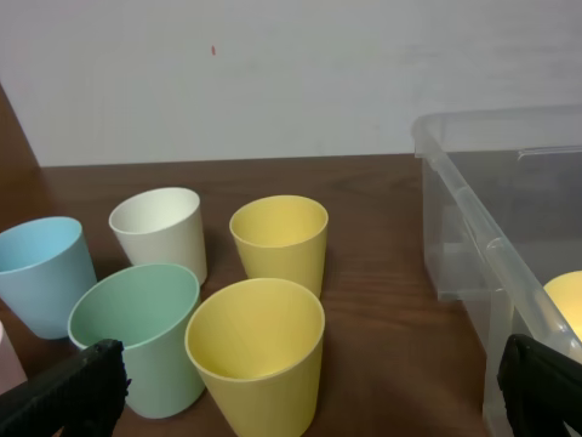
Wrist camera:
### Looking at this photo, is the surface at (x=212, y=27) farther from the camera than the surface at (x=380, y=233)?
yep

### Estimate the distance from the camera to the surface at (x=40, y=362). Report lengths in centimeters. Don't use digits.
thirty-two centimetres

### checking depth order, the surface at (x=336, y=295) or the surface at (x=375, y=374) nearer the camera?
the surface at (x=375, y=374)

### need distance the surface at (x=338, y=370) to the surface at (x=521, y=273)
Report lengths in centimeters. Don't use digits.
sixteen centimetres

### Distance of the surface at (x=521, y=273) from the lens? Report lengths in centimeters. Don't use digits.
sixteen centimetres

